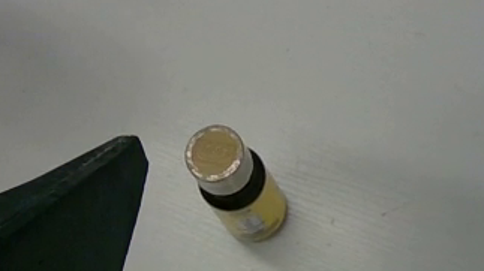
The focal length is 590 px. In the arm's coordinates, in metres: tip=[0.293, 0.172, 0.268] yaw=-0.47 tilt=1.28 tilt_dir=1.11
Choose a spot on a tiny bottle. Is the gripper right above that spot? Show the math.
Tiny bottle: pixel (230, 186)
Going straight down, the gripper lands at: (335, 265)
Gap right in the picture: about -0.047 m
Gap up in the picture: about 0.022 m
Picture right, in the arm's axes = (cos(yaw), sin(yaw)) = (cos(-0.47), sin(-0.47)) = (0.892, -0.453)
Picture up, in the arm's axes = (-sin(yaw), cos(yaw)) = (0.453, 0.892)
Move = gap right * picture right + gap up * picture up = -0.047 * (0.892, -0.453) + 0.022 * (0.453, 0.892) = (-0.032, 0.041) m
Target = tip + move = (0.293, 0.172) + (-0.032, 0.041) = (0.261, 0.213) m
Length of the move = sqrt((-0.032)^2 + 0.041^2) = 0.052 m
Lined up (within 0.02 m)? 0.052 >= 0.02, so no
